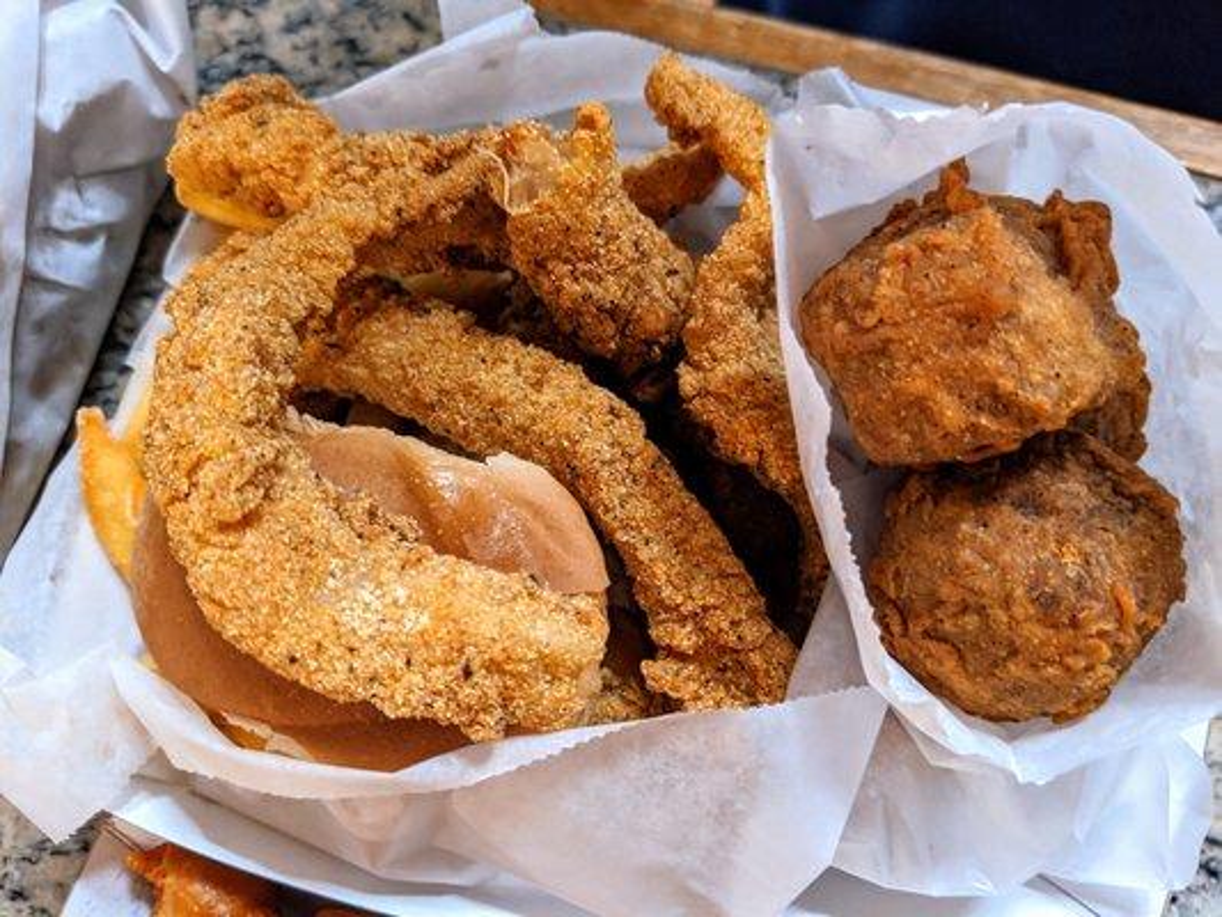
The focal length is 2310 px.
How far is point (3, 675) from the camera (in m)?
0.465
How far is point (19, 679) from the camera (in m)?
0.466
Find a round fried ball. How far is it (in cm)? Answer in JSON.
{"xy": [980, 328], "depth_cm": 39.9}
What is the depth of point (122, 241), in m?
0.545
